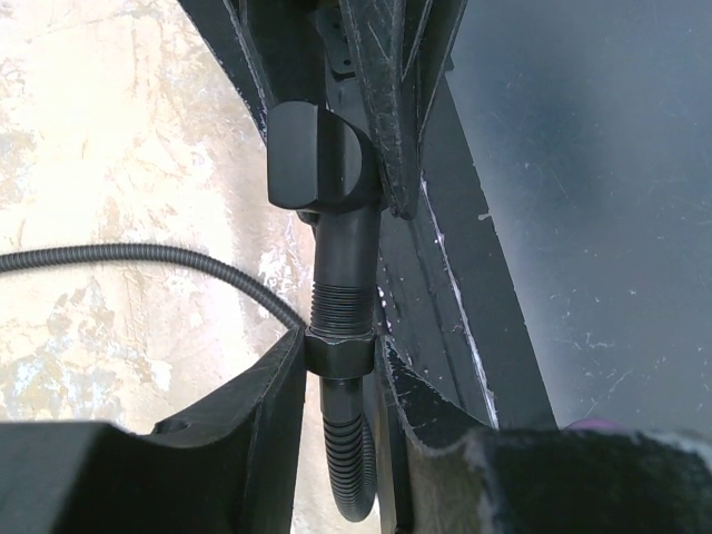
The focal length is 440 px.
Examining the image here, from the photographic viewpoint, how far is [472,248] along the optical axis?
36.5 centimetres

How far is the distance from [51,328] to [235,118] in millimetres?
228

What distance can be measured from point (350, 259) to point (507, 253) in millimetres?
271

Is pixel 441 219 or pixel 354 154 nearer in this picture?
pixel 354 154

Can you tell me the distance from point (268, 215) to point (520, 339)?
0.761 ft

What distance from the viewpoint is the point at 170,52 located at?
395 mm

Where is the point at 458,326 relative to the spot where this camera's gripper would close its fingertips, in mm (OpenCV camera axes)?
(86, 21, 203)

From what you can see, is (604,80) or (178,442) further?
(604,80)

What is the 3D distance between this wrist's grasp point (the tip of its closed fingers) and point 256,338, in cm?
21.3

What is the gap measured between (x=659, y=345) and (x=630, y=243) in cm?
8.9

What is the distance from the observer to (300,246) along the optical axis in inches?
14.32

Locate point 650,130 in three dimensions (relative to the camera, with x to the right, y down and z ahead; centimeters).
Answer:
(26.9, -13.1, 40.1)

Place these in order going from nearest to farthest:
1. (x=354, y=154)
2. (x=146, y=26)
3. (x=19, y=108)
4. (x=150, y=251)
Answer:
(x=354, y=154) → (x=150, y=251) → (x=19, y=108) → (x=146, y=26)

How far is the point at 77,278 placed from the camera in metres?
0.345

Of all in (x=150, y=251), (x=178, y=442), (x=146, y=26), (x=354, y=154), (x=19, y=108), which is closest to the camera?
(x=178, y=442)

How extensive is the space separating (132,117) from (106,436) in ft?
1.361

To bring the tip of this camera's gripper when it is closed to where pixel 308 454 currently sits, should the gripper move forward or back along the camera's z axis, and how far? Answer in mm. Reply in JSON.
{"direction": "forward", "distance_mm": 180}

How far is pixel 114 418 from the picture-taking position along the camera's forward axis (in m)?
0.324

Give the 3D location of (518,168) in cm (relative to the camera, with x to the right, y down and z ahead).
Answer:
(13.8, -9.1, 38.4)

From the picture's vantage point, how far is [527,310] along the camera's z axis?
35.6 centimetres

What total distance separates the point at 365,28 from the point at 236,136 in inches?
12.18

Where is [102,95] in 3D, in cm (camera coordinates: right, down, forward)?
(-23.2, -15.6, 38.2)

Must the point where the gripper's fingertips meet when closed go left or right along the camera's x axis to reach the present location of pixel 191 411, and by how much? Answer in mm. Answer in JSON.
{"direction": "left", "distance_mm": 24}

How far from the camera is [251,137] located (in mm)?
382

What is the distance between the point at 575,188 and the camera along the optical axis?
1.257 feet

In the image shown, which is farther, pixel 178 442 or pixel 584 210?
pixel 584 210

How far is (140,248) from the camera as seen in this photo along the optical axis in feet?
1.139
